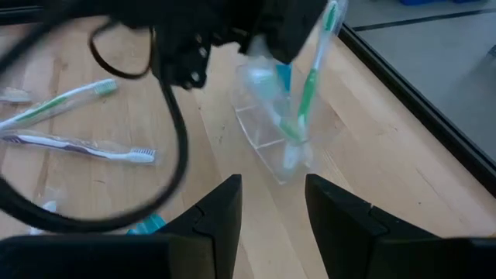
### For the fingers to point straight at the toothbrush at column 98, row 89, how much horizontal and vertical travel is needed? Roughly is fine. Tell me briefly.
Jog 22 cm left and 0 cm up.

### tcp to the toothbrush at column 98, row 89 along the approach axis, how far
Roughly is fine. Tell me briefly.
25 cm.

